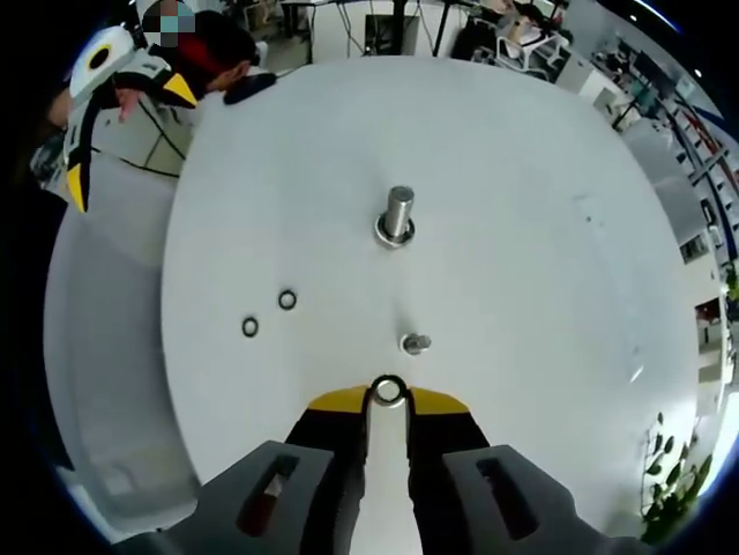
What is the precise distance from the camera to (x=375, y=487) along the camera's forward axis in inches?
6.42

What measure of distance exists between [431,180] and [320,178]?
124mm

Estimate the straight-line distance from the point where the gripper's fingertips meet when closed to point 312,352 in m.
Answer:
0.095

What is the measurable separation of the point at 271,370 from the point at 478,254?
22.4 cm

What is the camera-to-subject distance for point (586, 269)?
0.234 m

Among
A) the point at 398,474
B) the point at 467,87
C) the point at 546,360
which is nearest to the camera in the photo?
the point at 398,474

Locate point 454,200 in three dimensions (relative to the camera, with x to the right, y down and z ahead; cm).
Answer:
(8.3, -8.9, 24.9)

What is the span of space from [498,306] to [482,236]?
0.075m

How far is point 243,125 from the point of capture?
28.4cm

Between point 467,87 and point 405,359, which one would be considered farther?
point 467,87

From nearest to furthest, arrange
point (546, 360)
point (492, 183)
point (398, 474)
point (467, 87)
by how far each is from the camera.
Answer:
point (398, 474), point (546, 360), point (492, 183), point (467, 87)

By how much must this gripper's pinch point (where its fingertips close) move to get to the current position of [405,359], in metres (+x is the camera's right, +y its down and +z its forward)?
(0.019, 0.003, 0.075)

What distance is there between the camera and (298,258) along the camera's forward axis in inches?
8.76

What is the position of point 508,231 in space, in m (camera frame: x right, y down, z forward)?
(0.144, -0.056, 0.241)

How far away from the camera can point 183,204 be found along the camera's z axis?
0.240 m

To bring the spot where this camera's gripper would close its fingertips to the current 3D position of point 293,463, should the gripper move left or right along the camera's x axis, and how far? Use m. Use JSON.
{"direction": "left", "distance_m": 0.027}

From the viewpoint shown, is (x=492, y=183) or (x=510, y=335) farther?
(x=492, y=183)

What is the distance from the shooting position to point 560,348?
20.5 centimetres

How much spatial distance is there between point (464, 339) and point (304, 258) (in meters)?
0.165

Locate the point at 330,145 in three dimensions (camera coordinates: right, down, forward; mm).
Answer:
(-59, -171, 268)

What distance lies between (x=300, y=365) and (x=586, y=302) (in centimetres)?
32.7

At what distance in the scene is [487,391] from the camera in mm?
192

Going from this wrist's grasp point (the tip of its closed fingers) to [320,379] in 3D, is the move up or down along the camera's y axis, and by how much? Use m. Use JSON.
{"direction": "down", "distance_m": 0.020}

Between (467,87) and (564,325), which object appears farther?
(467,87)

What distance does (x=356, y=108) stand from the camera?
11.58 inches

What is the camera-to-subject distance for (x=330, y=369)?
0.639 ft

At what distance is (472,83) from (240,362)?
59.4 cm
